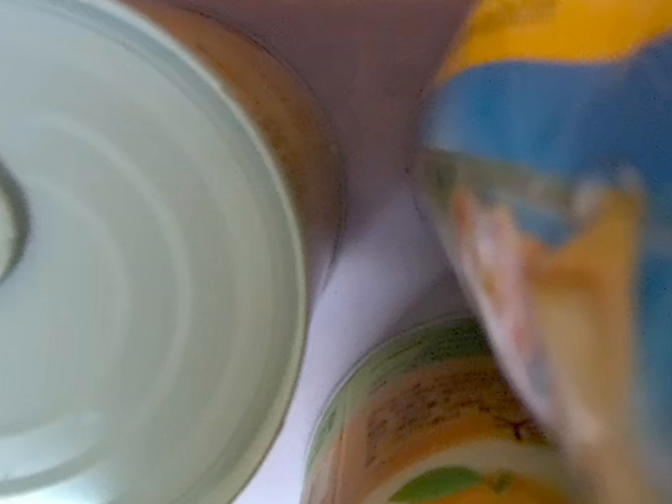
Depth of point 109,182 from the viewer? (Unit: cm) Round it.
9 centimetres

Need depth of point 175,474 from the camera. (Unit: cm) Round it.
10 centimetres

How far off is point 418,206 from whoever took this picture? (Unit: cm) Round it.
14 centimetres

What's nearer the camera in this picture, point 92,353 or point 332,61?
point 92,353

